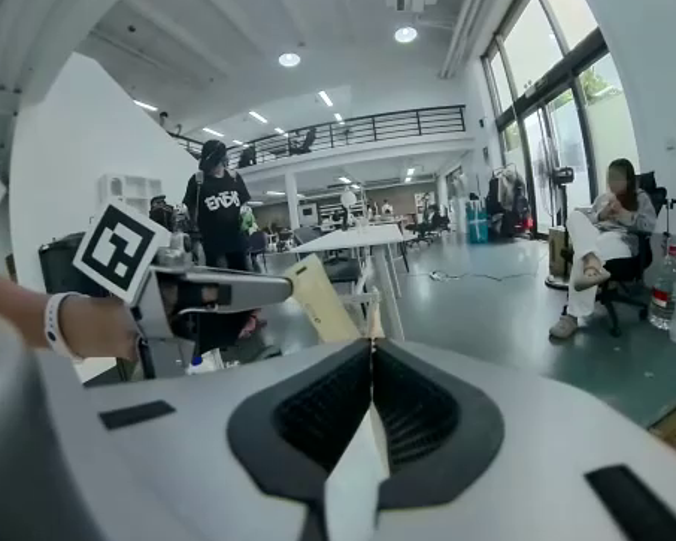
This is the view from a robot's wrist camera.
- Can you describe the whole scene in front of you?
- I'm in a bright, open indoor space with white walls, a railed upper level and tall windows on the right. One person in a black T-shirt stands on the left, and another sits in a chair on the right. A white table stands in the middle, and an arm wearing a pale wristband is close by on the left, next to a device with a black-and-white square marker.
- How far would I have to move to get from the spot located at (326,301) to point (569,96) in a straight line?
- ~3.87 m
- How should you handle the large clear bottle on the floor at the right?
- Grip it firmly but without squeezing too hard, and keep it upright in case there is liquid inside.
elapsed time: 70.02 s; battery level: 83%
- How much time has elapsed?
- The elapsed time is 70.02 s.
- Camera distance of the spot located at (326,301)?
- ~0.26 m
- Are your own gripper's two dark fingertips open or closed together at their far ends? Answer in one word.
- Closed
